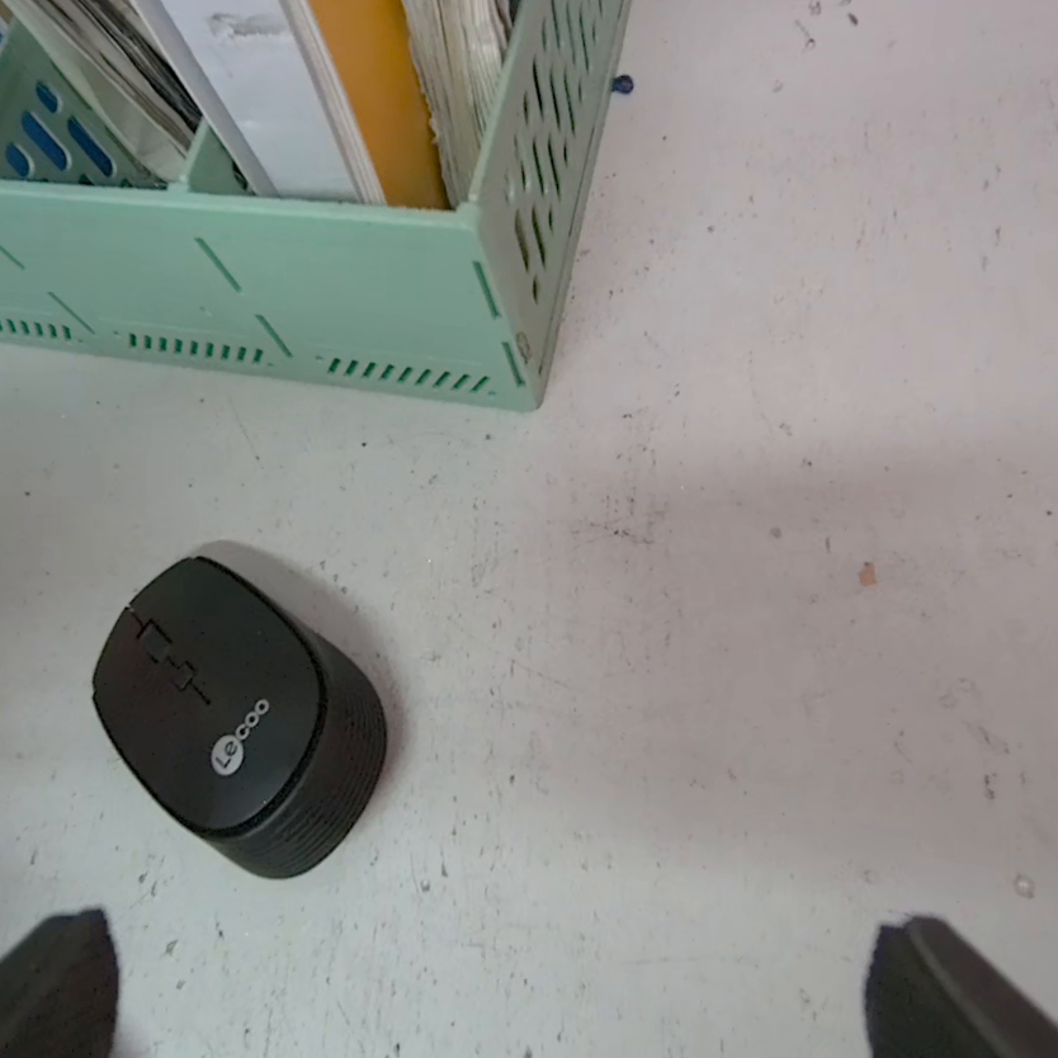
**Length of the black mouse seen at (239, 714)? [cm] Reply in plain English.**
At full length, the black mouse seen at (239, 714) measures close to 9.2 cm.

